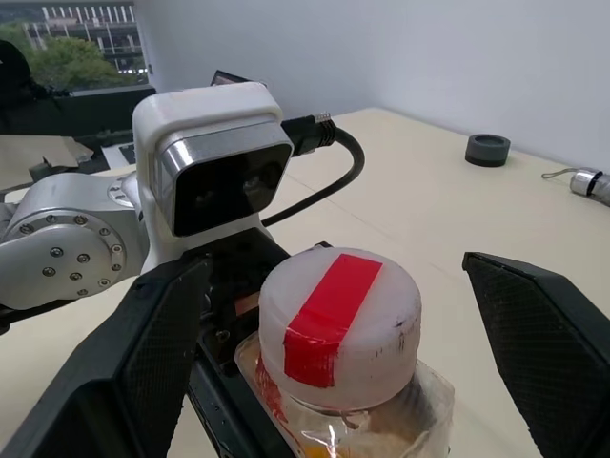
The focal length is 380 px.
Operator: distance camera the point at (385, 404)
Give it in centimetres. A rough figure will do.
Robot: 9cm
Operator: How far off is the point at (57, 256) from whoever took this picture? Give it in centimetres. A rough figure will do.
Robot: 18cm
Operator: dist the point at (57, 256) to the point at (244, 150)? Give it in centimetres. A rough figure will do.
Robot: 13cm
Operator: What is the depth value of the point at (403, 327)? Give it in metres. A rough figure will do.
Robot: 0.09m
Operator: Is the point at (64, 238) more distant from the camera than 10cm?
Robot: yes
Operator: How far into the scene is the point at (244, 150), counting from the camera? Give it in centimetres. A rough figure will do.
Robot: 11cm
